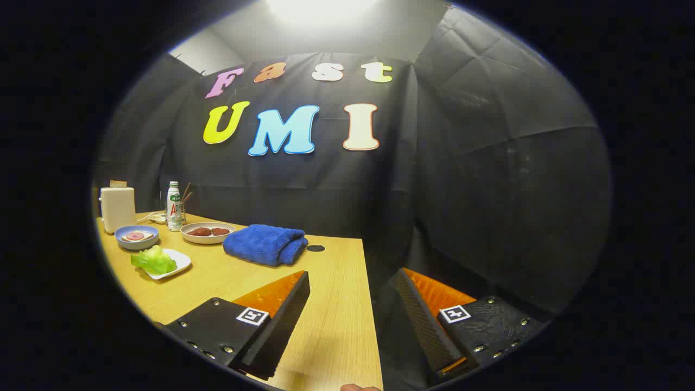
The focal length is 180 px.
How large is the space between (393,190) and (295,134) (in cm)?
46.1

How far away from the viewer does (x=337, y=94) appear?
56.1cm

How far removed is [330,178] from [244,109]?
62.5 centimetres

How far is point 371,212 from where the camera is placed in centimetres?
65.9

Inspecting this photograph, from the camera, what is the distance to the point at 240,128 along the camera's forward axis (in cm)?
64.6

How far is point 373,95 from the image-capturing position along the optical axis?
53.7cm

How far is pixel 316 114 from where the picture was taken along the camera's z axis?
61.5 cm

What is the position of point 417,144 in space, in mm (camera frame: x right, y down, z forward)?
(235, -224, 573)

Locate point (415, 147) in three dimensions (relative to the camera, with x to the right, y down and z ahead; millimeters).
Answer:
(227, -212, 584)

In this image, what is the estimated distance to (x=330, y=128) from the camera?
2.030ft

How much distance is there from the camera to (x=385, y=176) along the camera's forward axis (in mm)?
642

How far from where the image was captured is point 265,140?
2.117ft

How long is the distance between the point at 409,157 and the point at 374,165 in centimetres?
13.3

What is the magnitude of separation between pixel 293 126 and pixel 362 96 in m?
0.31

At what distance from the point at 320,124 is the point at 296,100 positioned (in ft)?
0.61

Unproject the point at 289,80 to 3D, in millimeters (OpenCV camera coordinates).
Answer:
(-281, -598, 559)

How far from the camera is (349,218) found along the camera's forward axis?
0.66m

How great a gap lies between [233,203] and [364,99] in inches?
29.98
